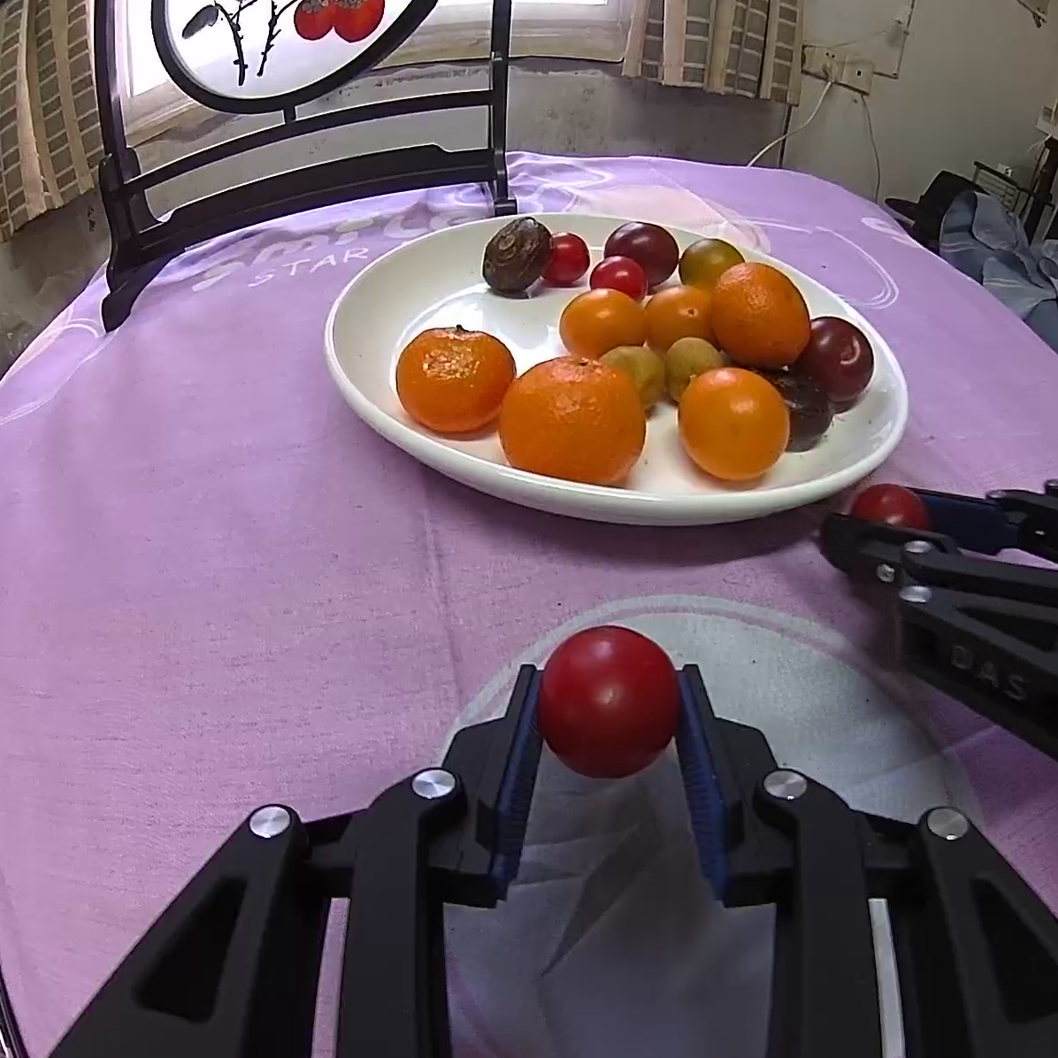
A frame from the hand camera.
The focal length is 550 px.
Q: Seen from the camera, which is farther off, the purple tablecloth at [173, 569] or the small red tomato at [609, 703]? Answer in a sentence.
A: Looking at the purple tablecloth at [173, 569] and the small red tomato at [609, 703], the one further back is the purple tablecloth.
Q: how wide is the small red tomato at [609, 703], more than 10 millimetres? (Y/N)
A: Y
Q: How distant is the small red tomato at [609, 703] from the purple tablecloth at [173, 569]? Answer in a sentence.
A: A straight line from the purple tablecloth at [173, 569] to the small red tomato at [609, 703] would be 16.4 centimetres long.
